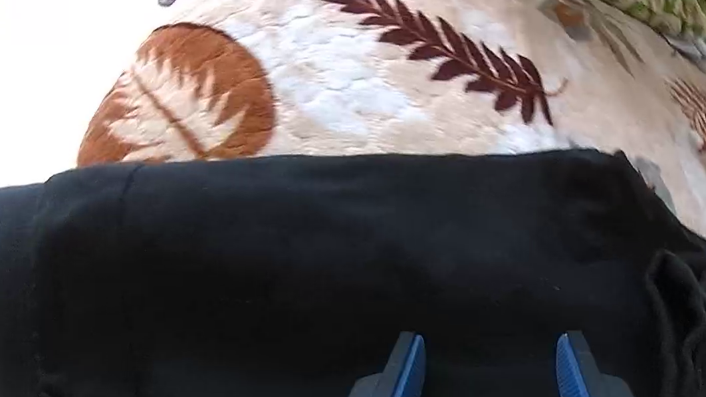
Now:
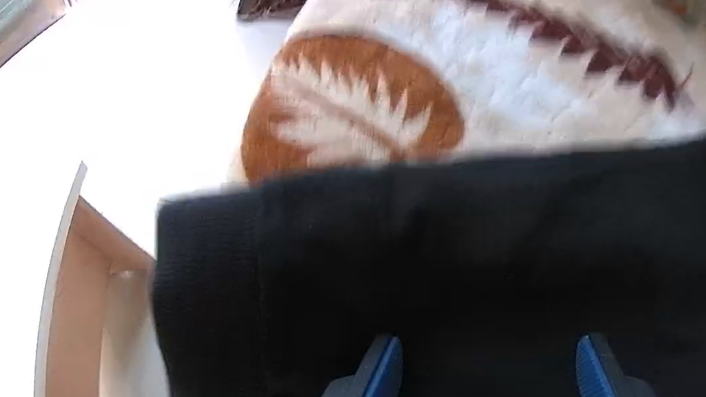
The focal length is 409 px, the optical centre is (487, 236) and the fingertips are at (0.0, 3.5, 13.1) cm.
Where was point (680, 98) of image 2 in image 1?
[541, 112]
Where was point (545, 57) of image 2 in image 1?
[386, 61]
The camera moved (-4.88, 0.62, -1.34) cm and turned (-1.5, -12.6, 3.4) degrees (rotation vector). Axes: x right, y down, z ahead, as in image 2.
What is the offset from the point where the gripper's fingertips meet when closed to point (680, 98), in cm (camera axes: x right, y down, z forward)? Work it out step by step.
Same point in image 1: (541, 112)
Lens distortion: too large to triangulate
Estimated depth ≈ 23.9 cm
Right of the camera ≈ 12.8 cm
Down from the camera ≈ -9.2 cm
Offset = (right, down, depth) - fingertips = (12.8, -9.2, 23.9) - (0.0, 3.5, 13.1) = (12.8, -12.7, 10.8) cm
Between the fingers? no
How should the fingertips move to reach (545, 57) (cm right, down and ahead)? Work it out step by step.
Same point in image 1: (386, 61)
Lens distortion: too large to triangulate
Estimated depth ≈ 22.2 cm
Right of the camera ≈ 3.4 cm
Down from the camera ≈ -10.5 cm
Offset = (right, down, depth) - fingertips = (3.4, -10.5, 22.2) - (0.0, 3.5, 13.1) = (3.4, -14.0, 9.1) cm
Between the fingers? no
